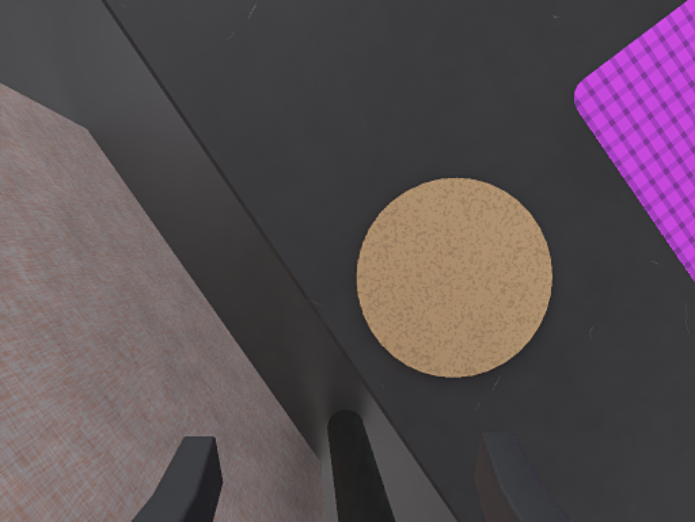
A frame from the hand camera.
Tell me how far into the scene the coaster at [454, 277] sits, measured from the camera.
a: 45 centimeters
b: 24 centimeters
b
depth check: the spot at pixel [591, 492] vs the spot at pixel [284, 333], which is farther
a: the spot at pixel [591, 492]
b: the spot at pixel [284, 333]
b
Need the farther of the spot at pixel [88, 385] and the spot at pixel [466, 419] from the camera.
a: the spot at pixel [88, 385]
b: the spot at pixel [466, 419]
a
which one closer to camera, the spot at pixel [614, 34] or the spot at pixel [34, 8]?
a: the spot at pixel [34, 8]
b: the spot at pixel [614, 34]
b
Is the spot at pixel [634, 131] out past 18 centimeters from the camera?
a: Yes
b: No
a
Kindly provide the distance between the spot at pixel [284, 333] and the coaster at [454, 277].
a: 97 centimeters
b: 52 centimeters
a
Between the spot at pixel [466, 419] and the spot at pixel [34, 8], what's the distance?
a: 70 centimeters
b: 248 centimeters
c: 132 centimeters
c
